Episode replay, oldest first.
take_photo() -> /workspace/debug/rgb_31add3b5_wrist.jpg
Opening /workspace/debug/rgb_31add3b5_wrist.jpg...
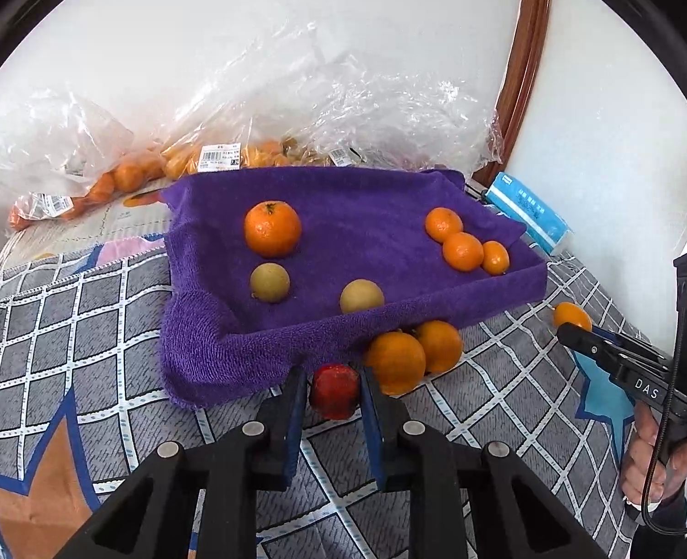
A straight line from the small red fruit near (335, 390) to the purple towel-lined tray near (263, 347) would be 35 millimetres long.
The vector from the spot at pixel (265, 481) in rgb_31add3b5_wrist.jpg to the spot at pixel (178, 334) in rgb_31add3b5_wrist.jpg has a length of 76 millimetres.
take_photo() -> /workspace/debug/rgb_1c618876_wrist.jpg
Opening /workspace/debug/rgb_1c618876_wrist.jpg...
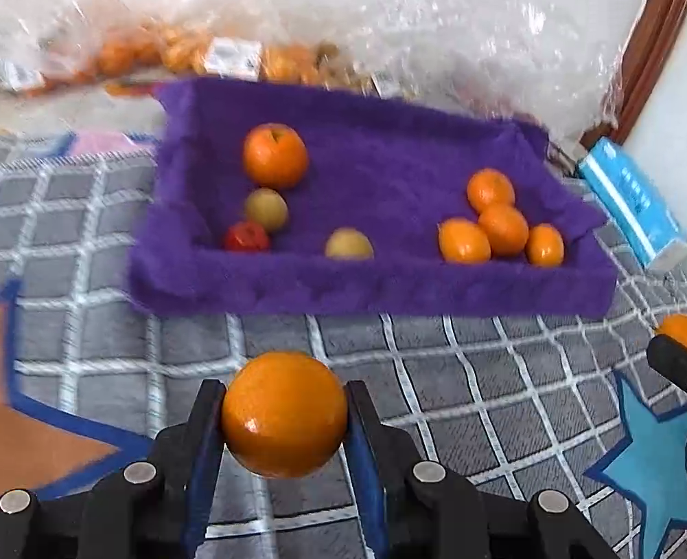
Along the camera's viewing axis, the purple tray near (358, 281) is 212 millimetres out.
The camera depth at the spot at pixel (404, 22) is 376 millimetres.
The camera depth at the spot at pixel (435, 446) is 193 millimetres.
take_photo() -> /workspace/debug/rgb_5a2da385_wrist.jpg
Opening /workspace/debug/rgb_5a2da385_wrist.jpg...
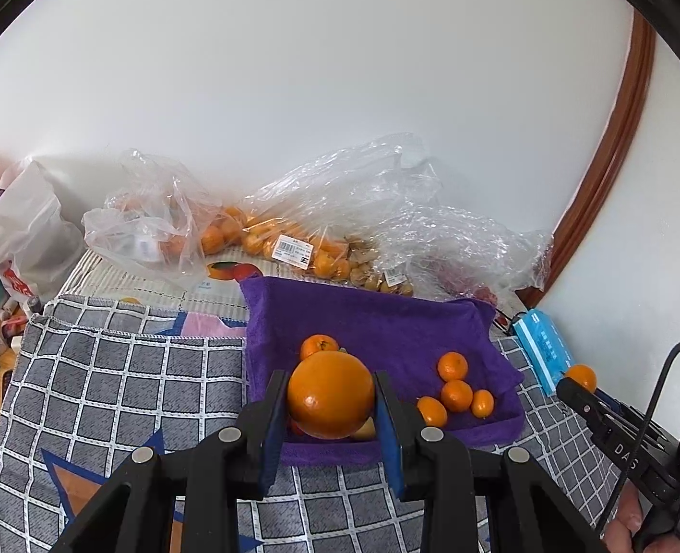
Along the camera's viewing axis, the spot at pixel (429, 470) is 61 millimetres out.
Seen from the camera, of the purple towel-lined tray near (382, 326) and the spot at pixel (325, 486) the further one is the purple towel-lined tray near (382, 326).
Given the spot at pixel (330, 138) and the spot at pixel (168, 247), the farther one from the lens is the spot at pixel (330, 138).
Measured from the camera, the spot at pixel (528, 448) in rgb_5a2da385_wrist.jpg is 291 millimetres away.
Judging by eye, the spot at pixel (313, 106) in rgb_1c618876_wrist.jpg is 336 millimetres from the camera.
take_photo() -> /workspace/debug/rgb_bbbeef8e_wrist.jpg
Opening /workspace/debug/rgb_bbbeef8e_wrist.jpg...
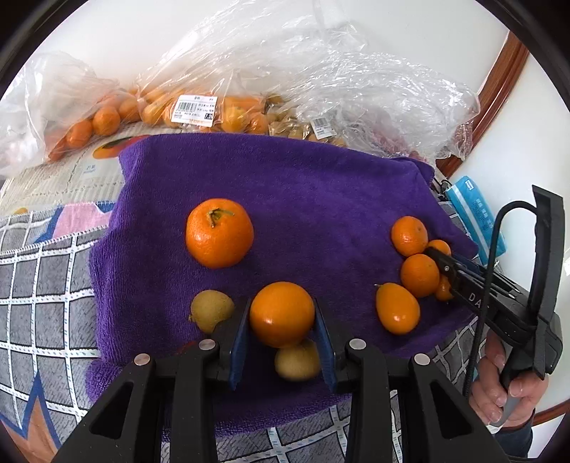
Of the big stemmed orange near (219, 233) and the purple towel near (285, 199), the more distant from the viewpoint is the purple towel.
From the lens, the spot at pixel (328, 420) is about 106 millimetres away.
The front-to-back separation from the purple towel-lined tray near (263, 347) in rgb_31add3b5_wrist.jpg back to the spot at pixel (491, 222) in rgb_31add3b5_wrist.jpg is 196 millimetres.
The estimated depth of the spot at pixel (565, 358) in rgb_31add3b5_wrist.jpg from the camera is 197 millimetres.
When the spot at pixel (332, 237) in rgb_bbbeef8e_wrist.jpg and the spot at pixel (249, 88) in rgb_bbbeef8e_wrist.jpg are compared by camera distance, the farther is the spot at pixel (249, 88) in rgb_bbbeef8e_wrist.jpg.
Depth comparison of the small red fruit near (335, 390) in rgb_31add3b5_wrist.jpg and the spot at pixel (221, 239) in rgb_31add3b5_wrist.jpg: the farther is the spot at pixel (221, 239) in rgb_31add3b5_wrist.jpg.
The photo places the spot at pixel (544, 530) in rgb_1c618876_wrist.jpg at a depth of 59 millimetres.
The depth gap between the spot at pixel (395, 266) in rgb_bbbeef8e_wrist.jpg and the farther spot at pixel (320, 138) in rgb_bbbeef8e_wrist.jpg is 56 millimetres.
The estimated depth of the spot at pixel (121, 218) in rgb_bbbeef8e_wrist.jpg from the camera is 100 millimetres.
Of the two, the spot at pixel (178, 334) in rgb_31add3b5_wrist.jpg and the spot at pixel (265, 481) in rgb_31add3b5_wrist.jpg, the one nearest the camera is the spot at pixel (265, 481) in rgb_31add3b5_wrist.jpg.
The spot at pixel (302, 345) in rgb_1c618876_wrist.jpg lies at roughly 209 millimetres from the camera.
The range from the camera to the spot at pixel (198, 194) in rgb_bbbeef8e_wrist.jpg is 159 millimetres.
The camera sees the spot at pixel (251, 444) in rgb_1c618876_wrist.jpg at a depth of 92 millimetres.
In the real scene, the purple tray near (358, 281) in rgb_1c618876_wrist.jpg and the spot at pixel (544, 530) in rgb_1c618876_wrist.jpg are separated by 161 millimetres, point to point.
